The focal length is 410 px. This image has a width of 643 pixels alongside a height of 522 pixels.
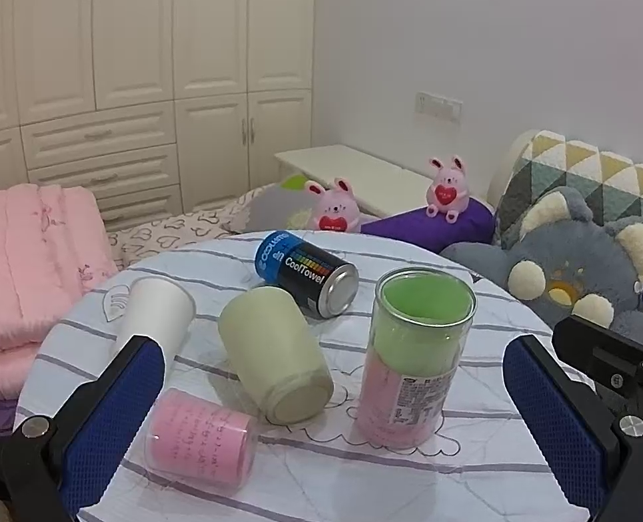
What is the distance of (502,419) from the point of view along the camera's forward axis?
312 mm

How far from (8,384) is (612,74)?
1.658 meters

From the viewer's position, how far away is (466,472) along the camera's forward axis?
0.886 ft

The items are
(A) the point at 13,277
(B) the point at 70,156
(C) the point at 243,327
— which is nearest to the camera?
(C) the point at 243,327

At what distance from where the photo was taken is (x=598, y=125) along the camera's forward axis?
0.943 metres

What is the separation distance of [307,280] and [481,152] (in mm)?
1164

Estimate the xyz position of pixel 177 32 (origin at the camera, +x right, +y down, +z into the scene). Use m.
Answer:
(-0.702, -1.077, 1.659)

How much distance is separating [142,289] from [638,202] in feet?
3.331

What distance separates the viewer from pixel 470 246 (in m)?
0.945

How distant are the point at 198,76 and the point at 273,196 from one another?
88.6cm

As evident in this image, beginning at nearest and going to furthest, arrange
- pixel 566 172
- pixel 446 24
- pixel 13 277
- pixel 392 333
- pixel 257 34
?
pixel 392 333 < pixel 13 277 < pixel 566 172 < pixel 446 24 < pixel 257 34

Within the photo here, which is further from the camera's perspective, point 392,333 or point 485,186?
point 485,186

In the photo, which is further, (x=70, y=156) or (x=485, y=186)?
(x=70, y=156)

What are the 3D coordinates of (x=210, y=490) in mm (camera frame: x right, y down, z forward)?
(-79, 167, 255)

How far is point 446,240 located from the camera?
38.37 inches

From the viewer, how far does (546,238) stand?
84.3 centimetres

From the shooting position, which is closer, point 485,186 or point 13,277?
point 13,277

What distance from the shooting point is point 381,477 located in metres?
0.273

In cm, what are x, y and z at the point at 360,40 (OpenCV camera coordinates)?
(17.9, -102.5, 172.0)

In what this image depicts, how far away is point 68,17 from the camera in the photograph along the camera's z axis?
134.0cm

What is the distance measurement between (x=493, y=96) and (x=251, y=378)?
1.302 metres

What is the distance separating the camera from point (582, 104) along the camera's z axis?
97.0 centimetres

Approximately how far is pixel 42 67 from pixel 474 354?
1.976 metres
